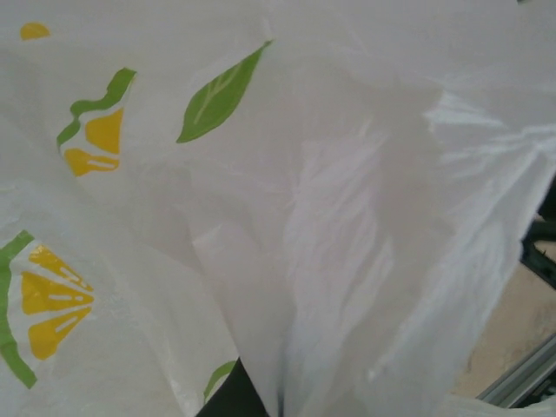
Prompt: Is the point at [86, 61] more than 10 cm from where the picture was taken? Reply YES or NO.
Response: YES

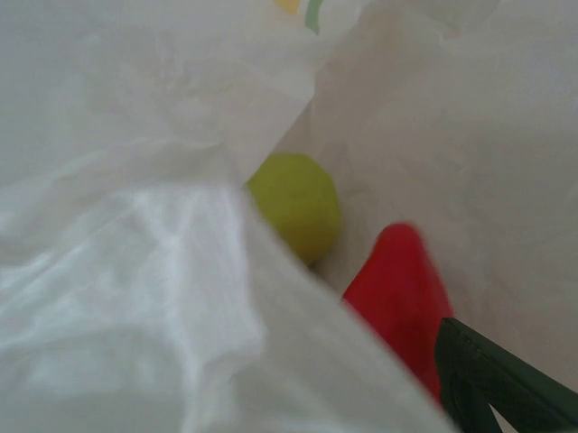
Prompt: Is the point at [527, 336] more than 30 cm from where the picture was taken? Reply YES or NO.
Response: NO

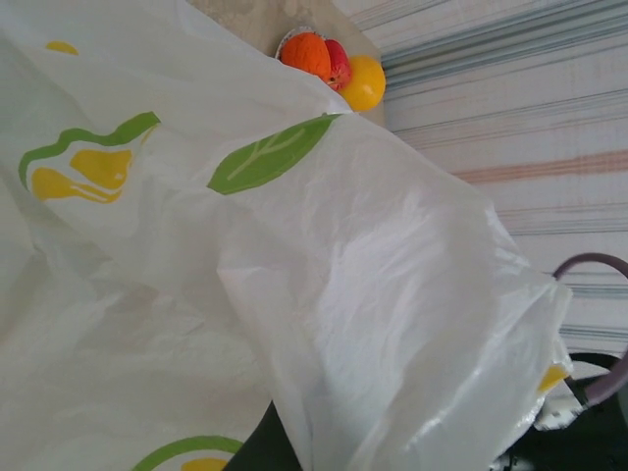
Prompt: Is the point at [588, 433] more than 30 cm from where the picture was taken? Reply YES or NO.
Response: NO

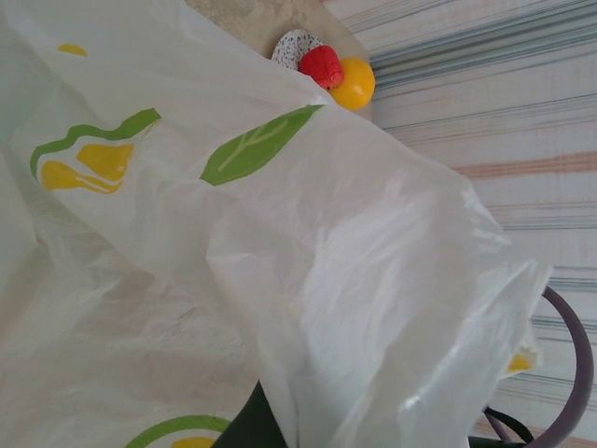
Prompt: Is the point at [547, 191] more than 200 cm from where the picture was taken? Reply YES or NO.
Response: NO

